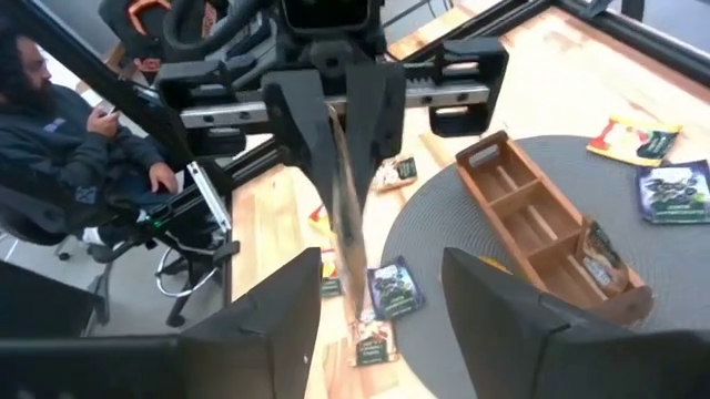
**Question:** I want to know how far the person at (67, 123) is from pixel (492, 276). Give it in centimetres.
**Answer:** 169.9 centimeters

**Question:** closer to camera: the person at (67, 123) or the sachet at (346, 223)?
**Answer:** the sachet

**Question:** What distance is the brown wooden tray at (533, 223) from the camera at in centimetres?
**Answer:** 42.8 centimeters

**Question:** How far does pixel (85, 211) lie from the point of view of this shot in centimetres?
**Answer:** 74.2 centimeters

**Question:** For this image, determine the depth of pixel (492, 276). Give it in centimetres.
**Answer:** 8.4 centimeters

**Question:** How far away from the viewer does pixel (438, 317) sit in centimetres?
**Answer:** 42.5 centimeters

